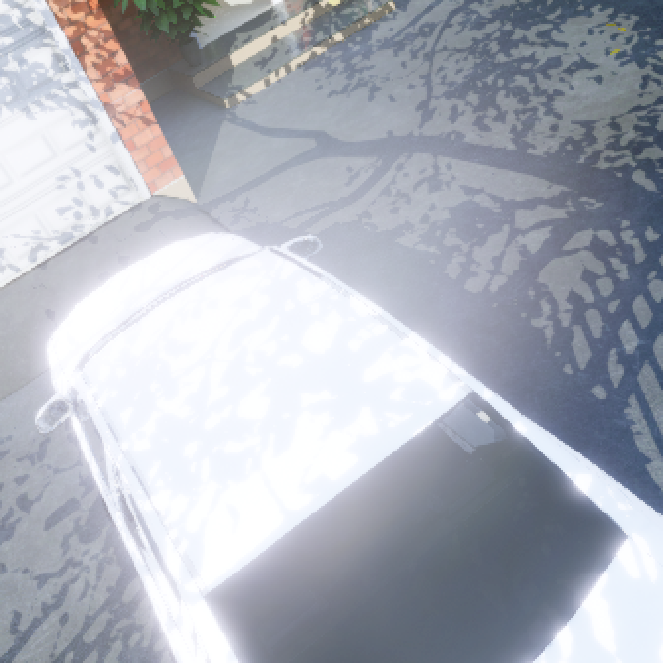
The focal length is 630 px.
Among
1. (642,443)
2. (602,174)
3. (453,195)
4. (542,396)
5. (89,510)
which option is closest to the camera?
(642,443)

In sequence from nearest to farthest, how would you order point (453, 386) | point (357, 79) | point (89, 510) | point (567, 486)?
point (567, 486) → point (453, 386) → point (89, 510) → point (357, 79)

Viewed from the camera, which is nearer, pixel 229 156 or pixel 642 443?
pixel 642 443

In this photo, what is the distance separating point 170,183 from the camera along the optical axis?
22.3 ft

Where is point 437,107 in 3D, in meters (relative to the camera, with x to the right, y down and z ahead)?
(1.09, -2.37, 6.96)

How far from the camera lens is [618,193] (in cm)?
502

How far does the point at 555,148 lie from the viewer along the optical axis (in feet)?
18.8

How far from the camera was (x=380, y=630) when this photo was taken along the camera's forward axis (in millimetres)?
2034

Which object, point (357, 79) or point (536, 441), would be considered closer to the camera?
point (536, 441)

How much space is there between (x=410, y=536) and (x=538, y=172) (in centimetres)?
416

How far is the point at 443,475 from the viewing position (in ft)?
9.95

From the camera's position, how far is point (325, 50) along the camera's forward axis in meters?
9.31

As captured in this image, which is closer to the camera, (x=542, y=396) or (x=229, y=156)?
(x=542, y=396)

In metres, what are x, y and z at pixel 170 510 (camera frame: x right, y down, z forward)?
(-0.58, 0.64, 2.16)

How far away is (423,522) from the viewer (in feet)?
7.33

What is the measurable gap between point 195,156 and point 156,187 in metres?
1.46

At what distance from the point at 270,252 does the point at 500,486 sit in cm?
163

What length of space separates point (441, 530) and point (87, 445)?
195 centimetres

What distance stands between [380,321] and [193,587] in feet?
4.00

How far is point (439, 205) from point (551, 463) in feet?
12.4

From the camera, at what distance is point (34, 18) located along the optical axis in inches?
218

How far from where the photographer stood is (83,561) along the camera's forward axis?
384 centimetres

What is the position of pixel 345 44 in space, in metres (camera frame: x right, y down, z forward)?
(0.14, -4.08, 9.26)
